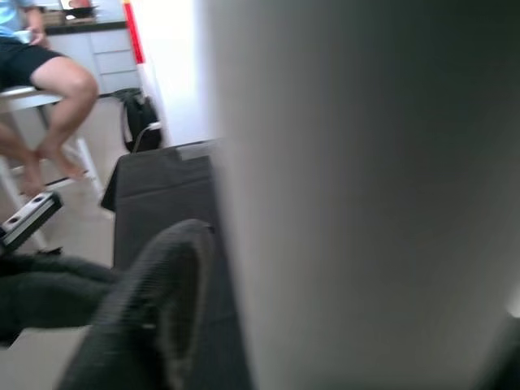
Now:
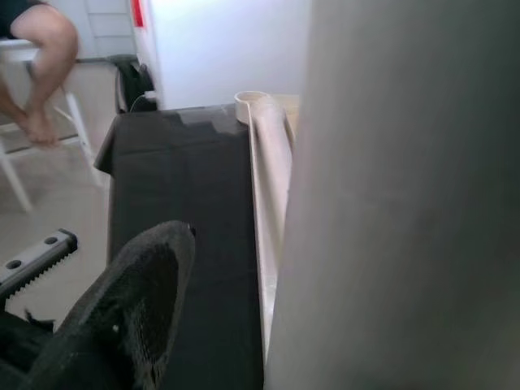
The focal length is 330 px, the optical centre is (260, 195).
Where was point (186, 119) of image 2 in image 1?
[185, 156]
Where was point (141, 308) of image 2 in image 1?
on the gripper
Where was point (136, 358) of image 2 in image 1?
on the gripper
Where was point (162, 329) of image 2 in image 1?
on the gripper
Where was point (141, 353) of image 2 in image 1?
on the gripper
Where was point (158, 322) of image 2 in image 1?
on the gripper
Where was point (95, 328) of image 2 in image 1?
on the gripper
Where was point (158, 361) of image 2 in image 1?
on the gripper
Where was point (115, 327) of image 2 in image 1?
on the gripper
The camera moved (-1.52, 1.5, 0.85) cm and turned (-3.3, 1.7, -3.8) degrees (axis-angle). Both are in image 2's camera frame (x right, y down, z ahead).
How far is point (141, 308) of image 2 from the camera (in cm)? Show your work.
Same point in image 1: it moves with the camera, so can't triangulate
Estimated depth ~ 6.7 cm
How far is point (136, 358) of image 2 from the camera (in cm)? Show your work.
Same point in image 1: it moves with the camera, so can't triangulate
Estimated depth ~ 6.7 cm
